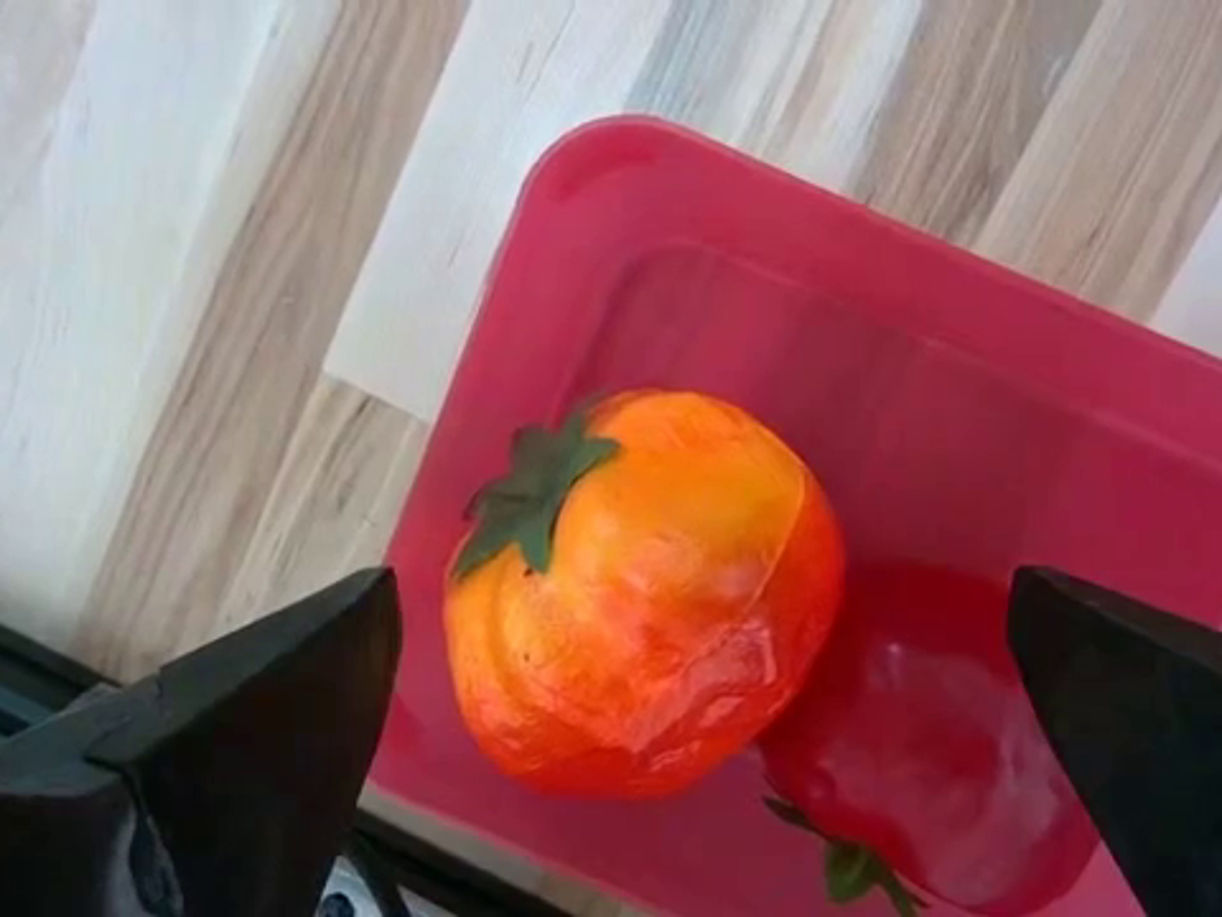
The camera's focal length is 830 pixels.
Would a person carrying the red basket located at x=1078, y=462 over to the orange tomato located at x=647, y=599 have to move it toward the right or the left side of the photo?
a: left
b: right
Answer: a
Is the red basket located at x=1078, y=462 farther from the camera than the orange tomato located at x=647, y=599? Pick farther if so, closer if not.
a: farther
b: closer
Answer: a
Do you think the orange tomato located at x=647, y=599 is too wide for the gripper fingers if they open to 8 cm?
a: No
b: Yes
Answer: a
